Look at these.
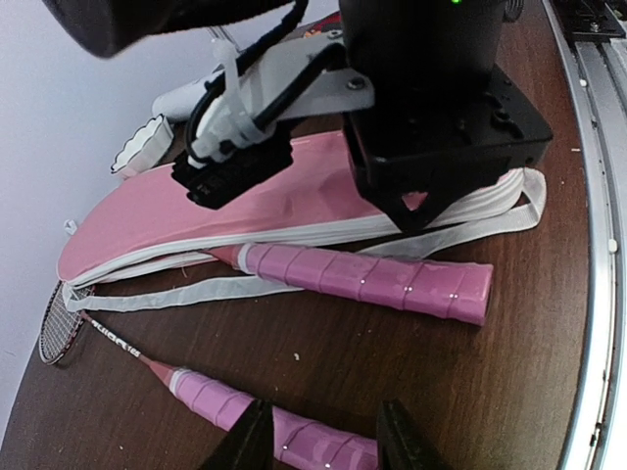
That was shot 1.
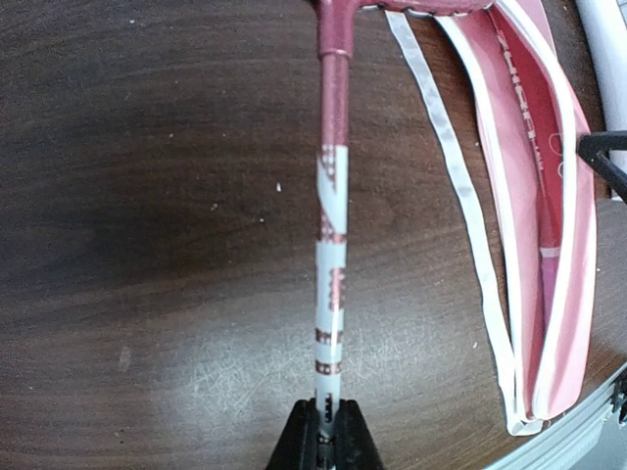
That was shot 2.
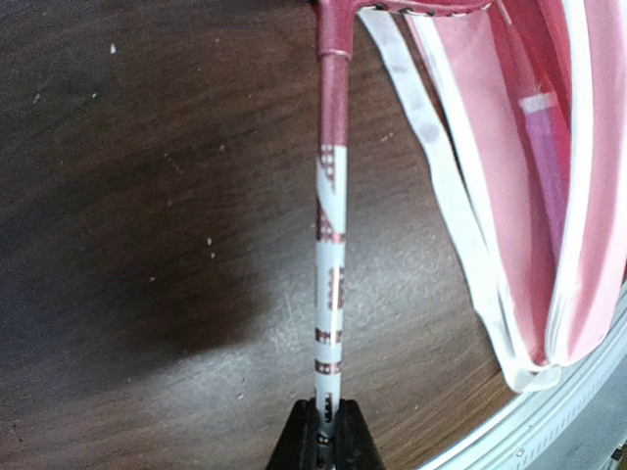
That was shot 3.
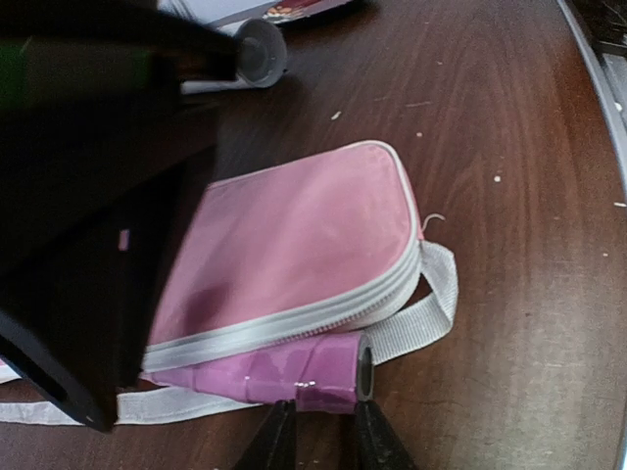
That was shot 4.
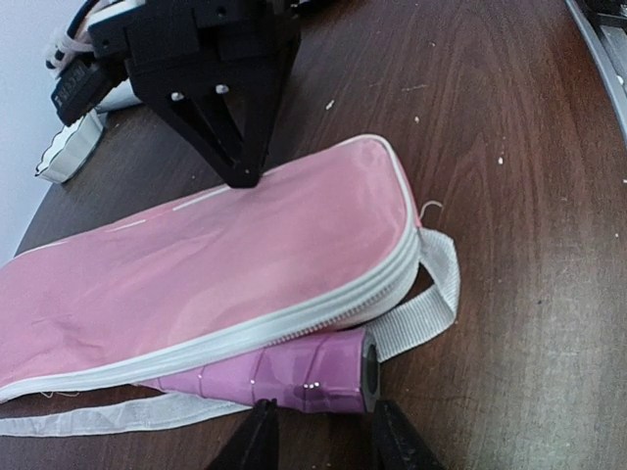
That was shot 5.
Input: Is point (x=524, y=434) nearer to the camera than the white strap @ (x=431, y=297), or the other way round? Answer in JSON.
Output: {"answer": "point (x=524, y=434)"}
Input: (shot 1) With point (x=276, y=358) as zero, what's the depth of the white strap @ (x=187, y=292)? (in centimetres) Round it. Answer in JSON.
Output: {"answer_cm": 8}
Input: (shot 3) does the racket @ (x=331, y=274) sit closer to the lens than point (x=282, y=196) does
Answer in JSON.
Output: {"answer": true}
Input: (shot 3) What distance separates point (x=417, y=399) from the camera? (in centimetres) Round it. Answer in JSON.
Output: {"answer_cm": 18}
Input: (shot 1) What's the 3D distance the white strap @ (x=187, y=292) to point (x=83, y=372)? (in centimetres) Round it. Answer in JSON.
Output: {"answer_cm": 20}
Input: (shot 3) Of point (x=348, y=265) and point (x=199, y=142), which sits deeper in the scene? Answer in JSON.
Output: {"answer": "point (x=348, y=265)"}
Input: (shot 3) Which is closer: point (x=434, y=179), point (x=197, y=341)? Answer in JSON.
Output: {"answer": "point (x=197, y=341)"}
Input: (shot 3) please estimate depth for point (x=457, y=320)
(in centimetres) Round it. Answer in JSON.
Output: {"answer_cm": 18}
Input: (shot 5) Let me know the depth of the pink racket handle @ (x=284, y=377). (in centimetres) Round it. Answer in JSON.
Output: {"answer_cm": 11}
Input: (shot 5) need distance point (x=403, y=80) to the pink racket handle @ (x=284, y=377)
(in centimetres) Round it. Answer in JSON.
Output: {"answer_cm": 19}
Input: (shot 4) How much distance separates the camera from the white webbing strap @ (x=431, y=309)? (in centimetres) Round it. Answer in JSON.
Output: {"answer_cm": 13}
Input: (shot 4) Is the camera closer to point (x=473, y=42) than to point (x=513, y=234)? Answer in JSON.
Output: {"answer": false}
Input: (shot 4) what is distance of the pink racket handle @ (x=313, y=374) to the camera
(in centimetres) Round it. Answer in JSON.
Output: {"answer_cm": 10}
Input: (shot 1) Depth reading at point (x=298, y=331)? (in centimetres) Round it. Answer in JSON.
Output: {"answer_cm": 20}
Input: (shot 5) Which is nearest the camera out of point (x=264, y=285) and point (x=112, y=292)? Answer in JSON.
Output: {"answer": "point (x=264, y=285)"}
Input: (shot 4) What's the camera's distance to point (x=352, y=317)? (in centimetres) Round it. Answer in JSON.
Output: {"answer_cm": 11}
